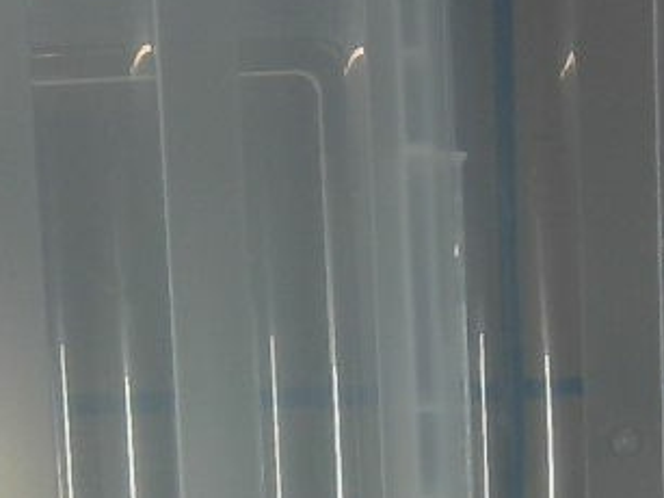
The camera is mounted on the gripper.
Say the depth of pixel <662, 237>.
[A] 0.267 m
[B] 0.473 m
[B]
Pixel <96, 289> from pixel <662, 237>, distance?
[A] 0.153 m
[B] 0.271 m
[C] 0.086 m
[B]
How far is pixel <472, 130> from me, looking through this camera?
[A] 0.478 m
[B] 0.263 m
[A]
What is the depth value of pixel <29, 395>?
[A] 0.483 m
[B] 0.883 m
[A]
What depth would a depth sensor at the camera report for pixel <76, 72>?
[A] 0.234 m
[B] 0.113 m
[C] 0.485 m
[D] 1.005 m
[C]
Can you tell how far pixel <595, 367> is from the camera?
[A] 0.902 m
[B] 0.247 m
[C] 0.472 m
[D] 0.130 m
[C]
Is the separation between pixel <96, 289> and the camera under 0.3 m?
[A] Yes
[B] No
[B]
